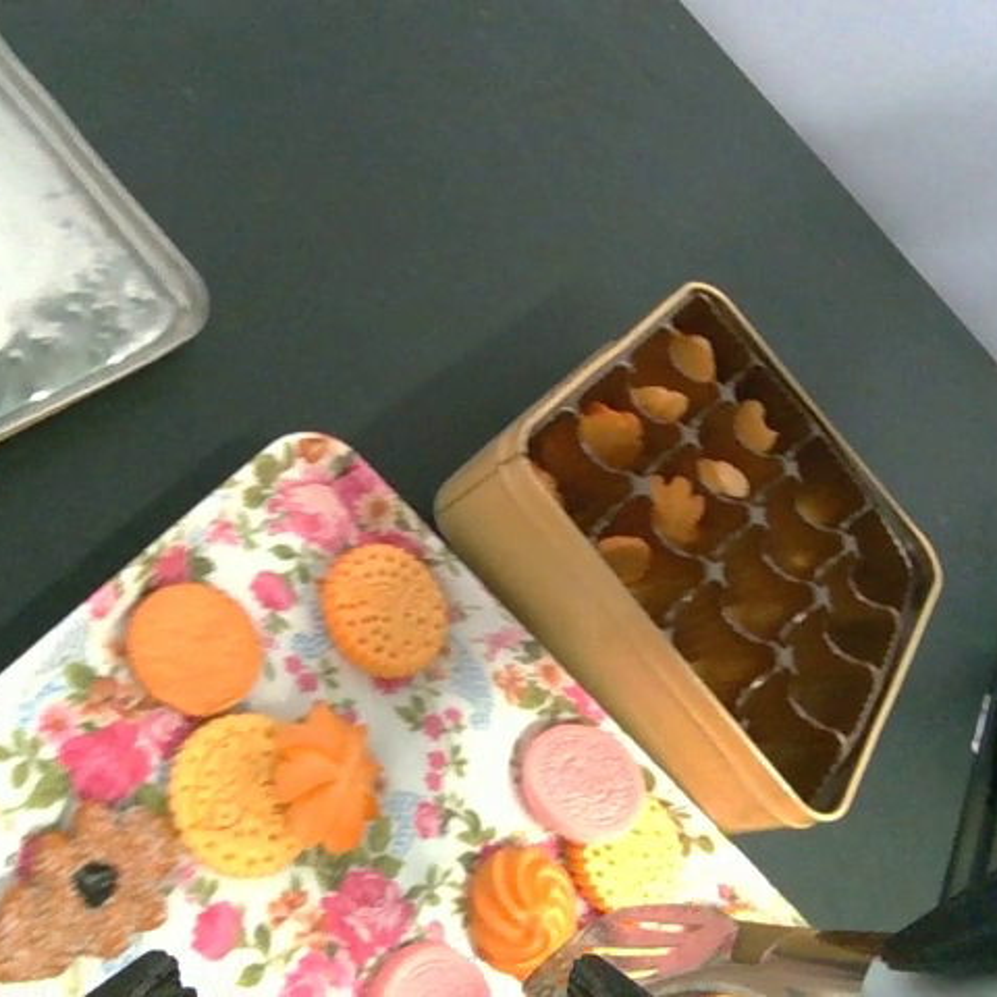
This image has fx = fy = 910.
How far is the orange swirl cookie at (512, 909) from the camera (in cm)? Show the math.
Actual span ~ 3.9 cm
Opposite edges: (476, 946), (560, 862)
Span in the image = sqrt((560 - 476)**2 + (946 - 862)**2) = 119 px
Depth = focal length * actual span / span in the image = 910 * 3.9 / 119 = 29.8 cm
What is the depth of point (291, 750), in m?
0.270
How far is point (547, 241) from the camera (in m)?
0.468
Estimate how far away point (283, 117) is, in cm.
41.2
